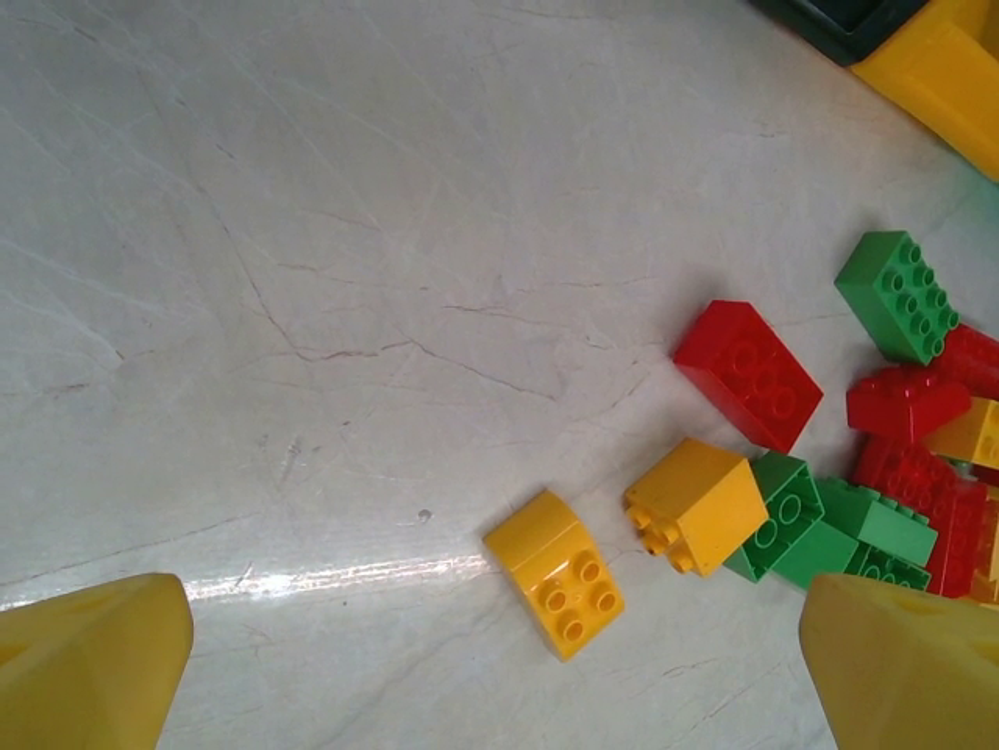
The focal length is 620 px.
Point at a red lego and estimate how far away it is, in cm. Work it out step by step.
Pixel: (729, 352)
Edges: (718, 408), (782, 344)
Span in the image = √((782 − 718)² + (408 − 344)²) = 91 px
Real span ≈ 3.5 cm
Distance from the camera = focal length × real span ÷ span in the image = 620 × 3.5 ÷ 91 = 23.8 cm
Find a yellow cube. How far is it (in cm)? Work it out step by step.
Pixel: (695, 507)
Edges: (647, 550), (747, 462)
Span in the image = √((747 − 647)² + (550 − 462)²) = 133 px
Real span ≈ 5.3 cm
Distance from the camera = focal length × real span ÷ span in the image = 620 × 5.3 ÷ 133 = 24.7 cm
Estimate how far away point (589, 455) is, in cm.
23.8
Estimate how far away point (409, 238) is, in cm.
19.3
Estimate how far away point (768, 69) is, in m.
0.246
